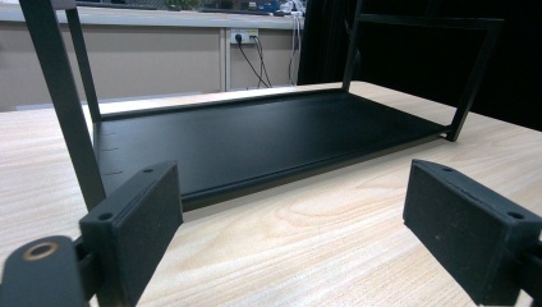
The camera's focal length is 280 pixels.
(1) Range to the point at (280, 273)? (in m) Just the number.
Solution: 0.119
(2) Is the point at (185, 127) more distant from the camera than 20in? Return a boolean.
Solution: False
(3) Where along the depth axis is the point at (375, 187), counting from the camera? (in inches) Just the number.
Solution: 7.3
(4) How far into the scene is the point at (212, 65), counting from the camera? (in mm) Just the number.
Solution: 1134
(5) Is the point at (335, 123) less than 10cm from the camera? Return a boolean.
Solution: False
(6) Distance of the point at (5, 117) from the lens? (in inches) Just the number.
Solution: 10.6
